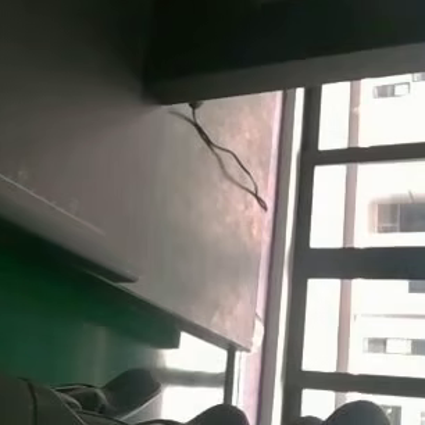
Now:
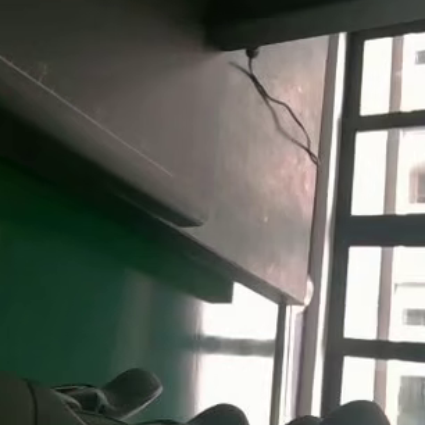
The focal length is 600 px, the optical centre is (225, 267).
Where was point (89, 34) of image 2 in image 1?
[13, 96]
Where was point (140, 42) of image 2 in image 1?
[71, 101]
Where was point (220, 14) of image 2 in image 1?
[158, 69]
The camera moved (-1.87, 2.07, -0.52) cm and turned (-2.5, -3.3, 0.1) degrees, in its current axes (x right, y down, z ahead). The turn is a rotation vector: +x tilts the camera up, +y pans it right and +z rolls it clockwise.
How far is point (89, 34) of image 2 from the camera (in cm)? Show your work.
Same point in image 1: (13, 96)
Lens distortion: small
Corrected for the turn = (13, 96) rotated by (2.5, 3.3, -0.1) degrees = (48, 71)
Disparity in x = 48 - 89 = -41 px
Pixels from centre = 48 - 225 = -177 px
Depth = (focal length × move right - pixels from centre × move ahead) / disparity = (600 × (-1.87) - (-177) × (-0.52)) / (-41) = (-1122 - 92.04) / (-41) = -1214.04 / (-41) = 29.6 cm
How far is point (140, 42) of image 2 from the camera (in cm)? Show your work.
Same point in image 1: (71, 101)
Lens distortion: small
Corrected for the turn = (71, 101) rotated by (2.5, 3.3, -0.1) degrees = (105, 75)
Disparity in x = 105 - 140 = -35 px
Pixels from centre = 105 - 225 = -120 px
Depth = (focal length × move right - pixels from centre × move ahead) / disparity = (600 × (-1.87) - (-120) × (-0.52)) / (-35) = (-1122 - 62.4) / (-35) = -1184.4 / (-35) = 33.8 cm
